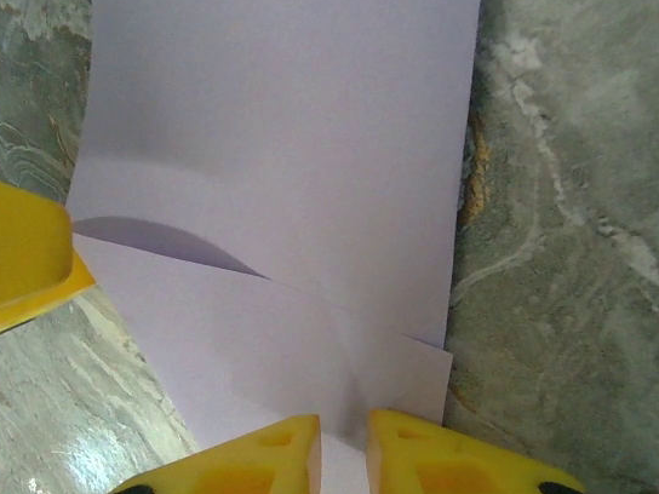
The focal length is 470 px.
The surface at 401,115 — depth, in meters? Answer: 0.080 meters.
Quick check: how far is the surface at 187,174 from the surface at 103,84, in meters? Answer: 0.036 meters.
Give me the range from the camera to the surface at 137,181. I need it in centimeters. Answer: 11.8 centimeters.
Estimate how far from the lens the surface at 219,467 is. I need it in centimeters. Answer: 7.0 centimeters.
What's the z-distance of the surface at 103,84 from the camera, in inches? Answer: 4.7 inches.
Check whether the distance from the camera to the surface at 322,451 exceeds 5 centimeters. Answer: Yes.
